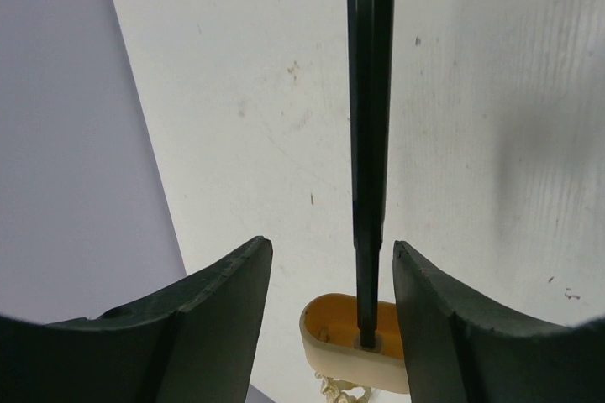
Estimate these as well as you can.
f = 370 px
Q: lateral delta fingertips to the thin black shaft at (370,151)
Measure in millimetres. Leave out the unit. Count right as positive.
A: 14
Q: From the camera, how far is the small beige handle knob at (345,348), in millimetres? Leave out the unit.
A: 157
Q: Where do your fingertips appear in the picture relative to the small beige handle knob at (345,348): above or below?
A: above
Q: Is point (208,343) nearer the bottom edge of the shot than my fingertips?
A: yes
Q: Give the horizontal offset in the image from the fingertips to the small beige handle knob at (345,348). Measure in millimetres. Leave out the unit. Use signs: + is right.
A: 7
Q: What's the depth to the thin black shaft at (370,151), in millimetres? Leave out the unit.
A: 109
